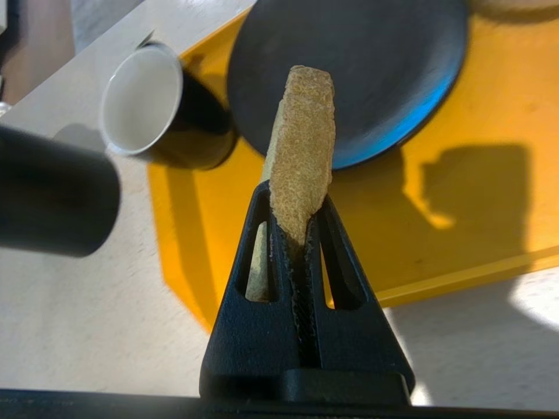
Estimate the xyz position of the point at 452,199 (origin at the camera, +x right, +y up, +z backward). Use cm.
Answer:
(12.2, 0.7, -27.6)

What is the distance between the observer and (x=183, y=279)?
33.7 cm

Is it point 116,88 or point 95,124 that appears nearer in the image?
point 116,88

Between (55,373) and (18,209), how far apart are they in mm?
220

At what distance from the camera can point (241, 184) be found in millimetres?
357

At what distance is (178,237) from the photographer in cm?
34.7

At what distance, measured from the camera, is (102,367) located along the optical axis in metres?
0.398

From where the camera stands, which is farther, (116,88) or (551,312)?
(116,88)

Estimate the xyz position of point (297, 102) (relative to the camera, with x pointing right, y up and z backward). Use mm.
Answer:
(6, 38, -132)

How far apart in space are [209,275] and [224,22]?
269mm

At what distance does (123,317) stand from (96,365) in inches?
2.59

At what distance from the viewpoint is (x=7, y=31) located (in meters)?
2.414

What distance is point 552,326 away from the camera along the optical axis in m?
0.239

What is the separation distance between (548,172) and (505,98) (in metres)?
0.059

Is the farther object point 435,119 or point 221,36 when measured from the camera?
point 221,36

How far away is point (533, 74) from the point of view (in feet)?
0.876

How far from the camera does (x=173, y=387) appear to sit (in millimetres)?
353
